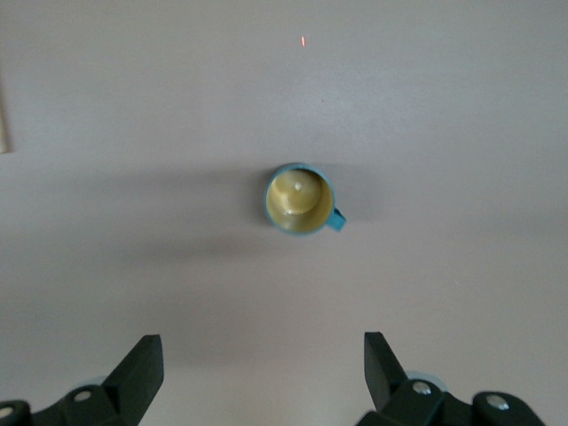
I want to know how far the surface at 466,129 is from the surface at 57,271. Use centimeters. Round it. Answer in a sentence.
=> The actual distance between the surface at 466,129 and the surface at 57,271 is close to 63 cm.
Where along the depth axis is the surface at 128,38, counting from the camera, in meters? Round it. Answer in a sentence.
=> In this image, the depth of the surface at 128,38 is roughly 0.45 m.
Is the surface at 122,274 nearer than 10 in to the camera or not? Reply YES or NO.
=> NO
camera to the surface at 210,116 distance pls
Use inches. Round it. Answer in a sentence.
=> The z-distance from the camera to the surface at 210,116 is 18 in.
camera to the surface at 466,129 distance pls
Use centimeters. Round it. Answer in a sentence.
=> The z-distance from the camera to the surface at 466,129 is 47 cm.
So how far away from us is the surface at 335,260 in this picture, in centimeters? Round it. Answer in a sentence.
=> In this image, the depth of the surface at 335,260 is roughly 51 cm.
